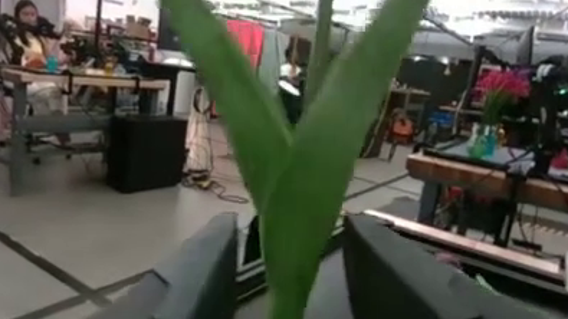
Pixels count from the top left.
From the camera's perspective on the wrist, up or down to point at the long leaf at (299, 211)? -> Up.
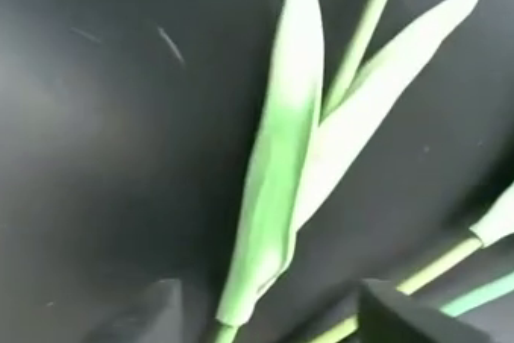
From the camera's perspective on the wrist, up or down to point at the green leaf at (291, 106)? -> Up.
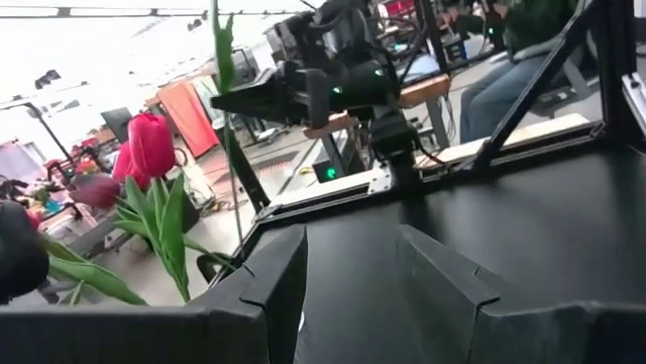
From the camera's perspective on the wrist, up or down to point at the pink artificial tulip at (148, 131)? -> Up.
